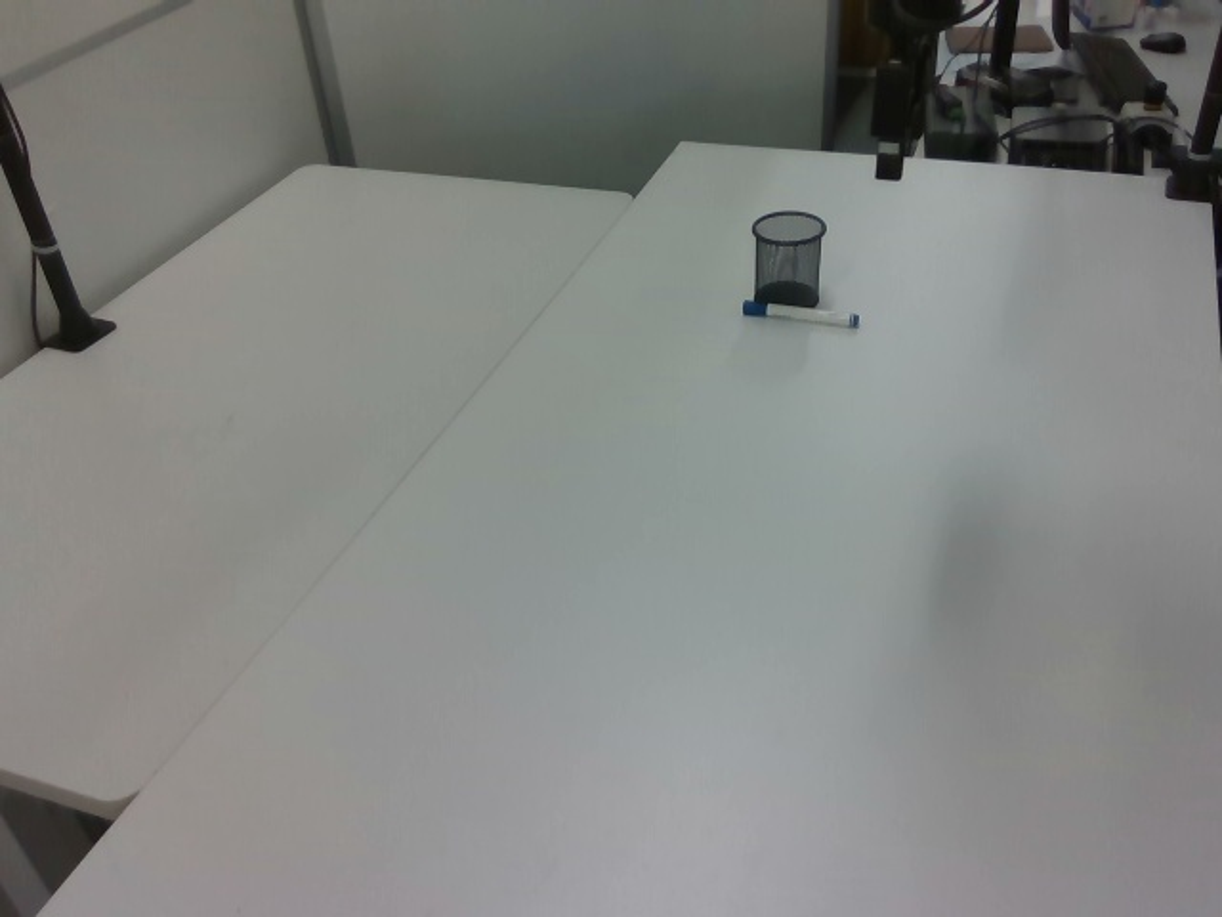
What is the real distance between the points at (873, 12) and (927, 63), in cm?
6.0
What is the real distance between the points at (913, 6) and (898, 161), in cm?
12.0
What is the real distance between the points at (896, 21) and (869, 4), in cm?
3.0
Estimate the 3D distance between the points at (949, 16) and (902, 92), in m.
0.070
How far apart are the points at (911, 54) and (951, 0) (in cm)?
4.7
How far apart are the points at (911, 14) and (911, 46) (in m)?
0.025
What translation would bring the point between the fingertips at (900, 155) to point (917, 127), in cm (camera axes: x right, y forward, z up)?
2.1, 2.3, 3.1
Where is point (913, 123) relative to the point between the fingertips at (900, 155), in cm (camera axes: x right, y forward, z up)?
1.7, 2.2, 3.4
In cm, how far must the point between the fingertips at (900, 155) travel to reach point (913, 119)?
4.6
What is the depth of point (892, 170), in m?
0.955
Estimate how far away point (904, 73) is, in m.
0.894
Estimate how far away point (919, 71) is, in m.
0.931
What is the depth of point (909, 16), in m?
0.898
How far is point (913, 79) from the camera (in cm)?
93.2
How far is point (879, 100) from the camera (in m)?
0.910
